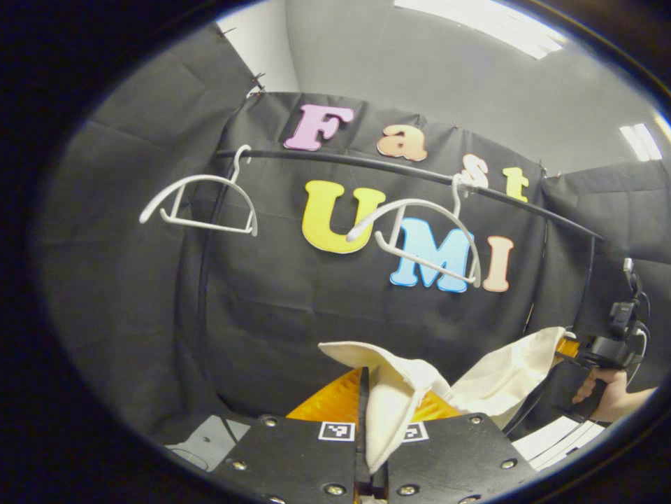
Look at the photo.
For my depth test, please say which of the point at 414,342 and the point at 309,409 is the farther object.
The point at 414,342.
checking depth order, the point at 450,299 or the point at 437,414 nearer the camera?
The point at 437,414.
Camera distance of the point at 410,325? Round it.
47 cm.
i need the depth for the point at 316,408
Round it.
8 cm.
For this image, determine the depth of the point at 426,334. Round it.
47 cm.
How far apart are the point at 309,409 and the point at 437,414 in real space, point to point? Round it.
6 cm.
